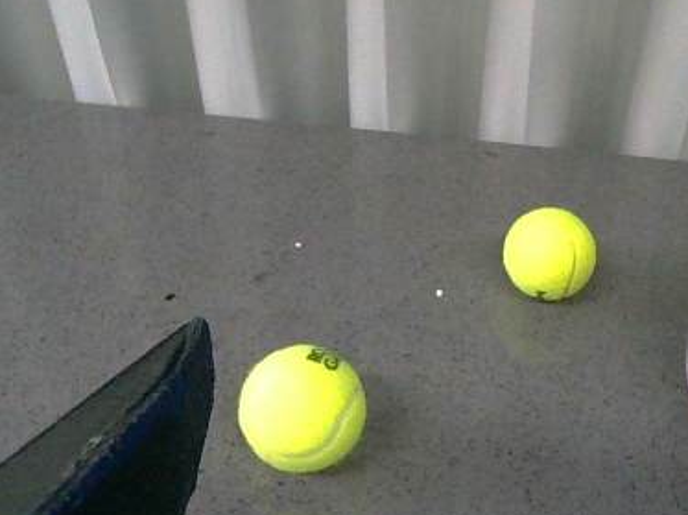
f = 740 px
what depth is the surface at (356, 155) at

~28.2 inches

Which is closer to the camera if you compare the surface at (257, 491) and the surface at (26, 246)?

the surface at (257, 491)

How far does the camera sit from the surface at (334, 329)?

~20.3 inches

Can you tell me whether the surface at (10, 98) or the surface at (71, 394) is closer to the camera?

the surface at (71, 394)

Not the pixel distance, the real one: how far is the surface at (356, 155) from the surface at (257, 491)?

~15.0 inches

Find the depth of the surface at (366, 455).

~16.9 inches

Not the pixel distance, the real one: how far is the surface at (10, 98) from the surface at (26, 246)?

~11.7 inches

